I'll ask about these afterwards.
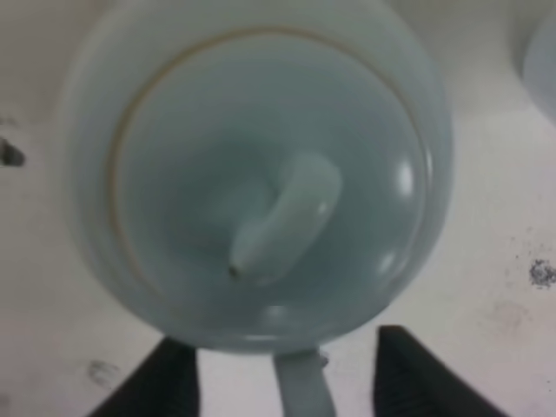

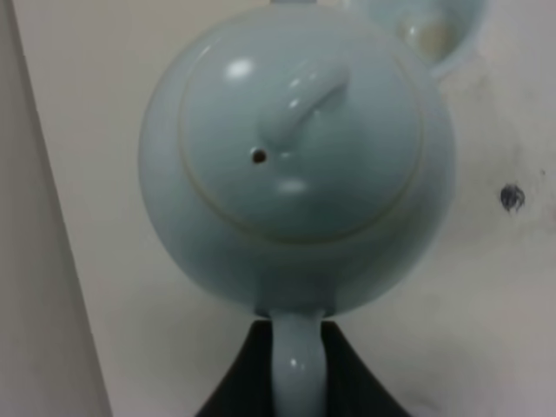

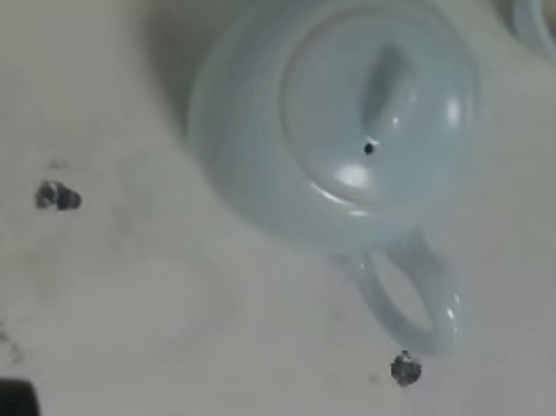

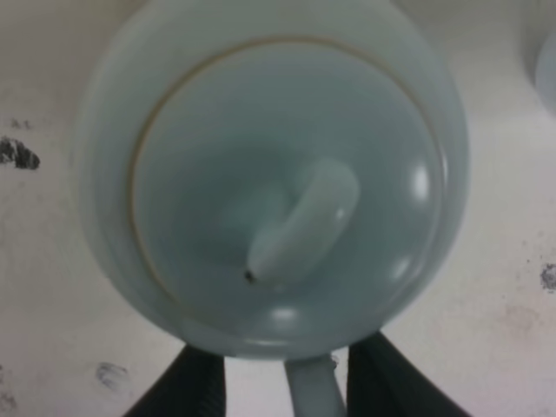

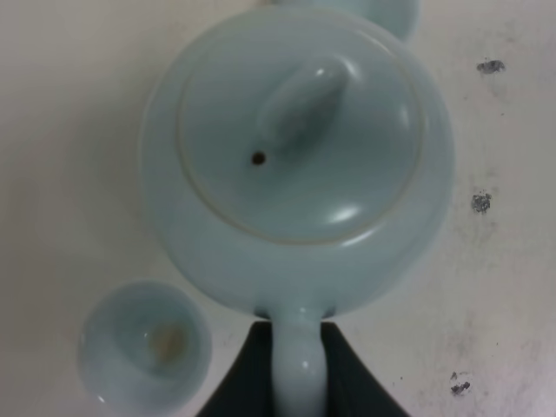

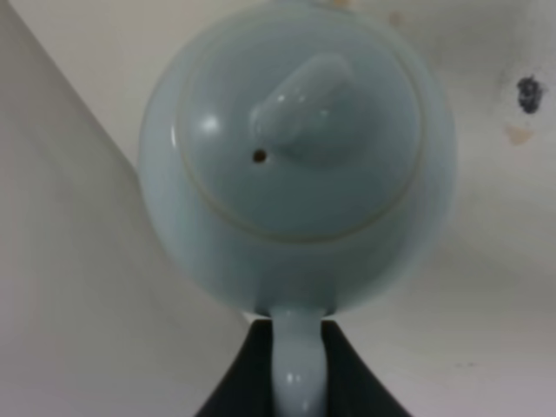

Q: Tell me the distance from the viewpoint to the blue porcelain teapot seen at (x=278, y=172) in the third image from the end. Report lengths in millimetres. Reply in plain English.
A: Roughly 74 mm.
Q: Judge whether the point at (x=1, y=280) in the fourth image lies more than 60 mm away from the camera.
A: yes
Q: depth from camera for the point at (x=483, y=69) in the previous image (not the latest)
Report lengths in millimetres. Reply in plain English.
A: It's about 273 mm away.
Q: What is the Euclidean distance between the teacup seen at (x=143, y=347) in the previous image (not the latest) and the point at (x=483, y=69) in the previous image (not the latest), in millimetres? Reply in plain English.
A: Straight line: 218 mm.
